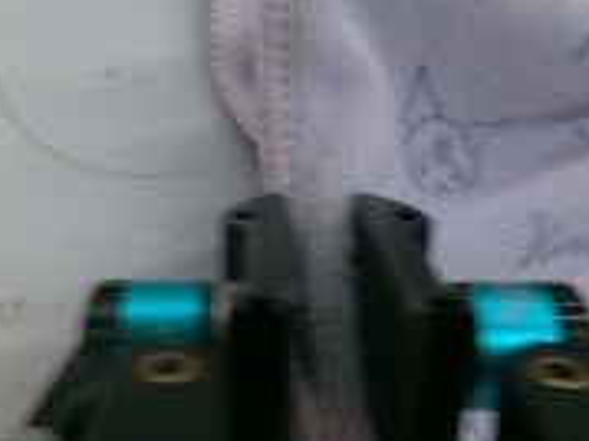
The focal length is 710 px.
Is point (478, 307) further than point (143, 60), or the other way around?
point (143, 60)

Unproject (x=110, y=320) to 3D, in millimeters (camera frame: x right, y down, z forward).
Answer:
(-20, 11, 77)

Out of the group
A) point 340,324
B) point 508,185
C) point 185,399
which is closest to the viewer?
point 185,399

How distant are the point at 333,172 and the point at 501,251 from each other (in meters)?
0.038

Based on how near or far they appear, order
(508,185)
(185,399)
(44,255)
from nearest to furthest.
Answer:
(185,399) < (44,255) < (508,185)

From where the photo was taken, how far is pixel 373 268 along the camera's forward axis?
92 millimetres

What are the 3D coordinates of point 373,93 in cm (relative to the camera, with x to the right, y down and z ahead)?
(1.4, -2.3, 13.1)

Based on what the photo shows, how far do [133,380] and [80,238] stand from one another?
6.1 cm

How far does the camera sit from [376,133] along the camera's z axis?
129 millimetres

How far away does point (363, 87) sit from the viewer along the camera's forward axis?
0.425 ft

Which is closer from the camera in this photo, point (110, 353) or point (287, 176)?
point (110, 353)

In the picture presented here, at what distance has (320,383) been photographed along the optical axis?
9.4 centimetres

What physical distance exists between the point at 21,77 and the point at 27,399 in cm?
6.7

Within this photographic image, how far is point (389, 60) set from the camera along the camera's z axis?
0.452 ft

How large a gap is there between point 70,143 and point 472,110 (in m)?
0.080

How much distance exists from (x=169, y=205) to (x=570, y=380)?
0.080 meters

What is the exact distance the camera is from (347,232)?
105 millimetres

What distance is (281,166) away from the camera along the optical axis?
115mm

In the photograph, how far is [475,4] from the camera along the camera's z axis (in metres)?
0.141

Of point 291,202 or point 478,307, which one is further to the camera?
point 291,202

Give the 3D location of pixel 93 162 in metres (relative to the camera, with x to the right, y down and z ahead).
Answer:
(-0.038, -0.011, 0.131)

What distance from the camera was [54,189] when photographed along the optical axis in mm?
126

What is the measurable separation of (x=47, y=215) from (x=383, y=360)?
6.7cm
